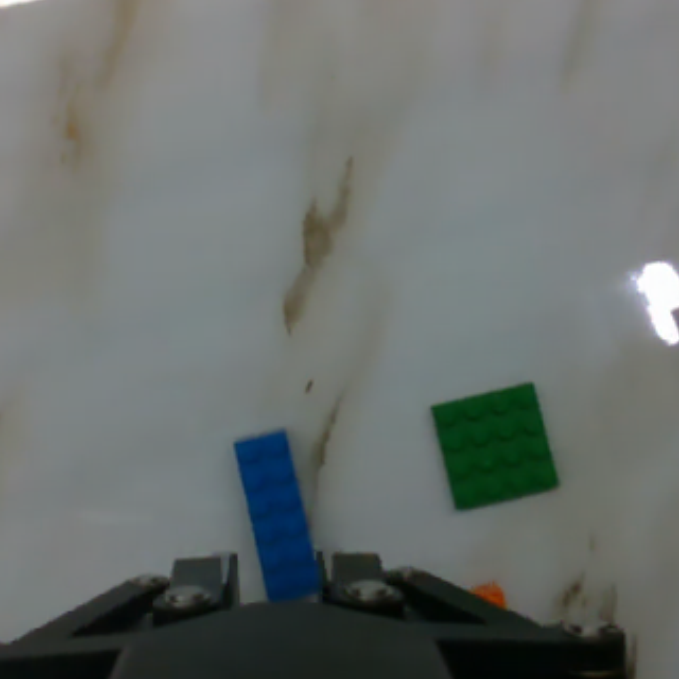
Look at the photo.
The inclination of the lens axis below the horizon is 86 degrees.
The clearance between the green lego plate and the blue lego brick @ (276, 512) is 4.4 centimetres.
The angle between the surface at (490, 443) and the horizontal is 1 degree.
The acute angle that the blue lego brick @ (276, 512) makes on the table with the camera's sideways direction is 77 degrees.
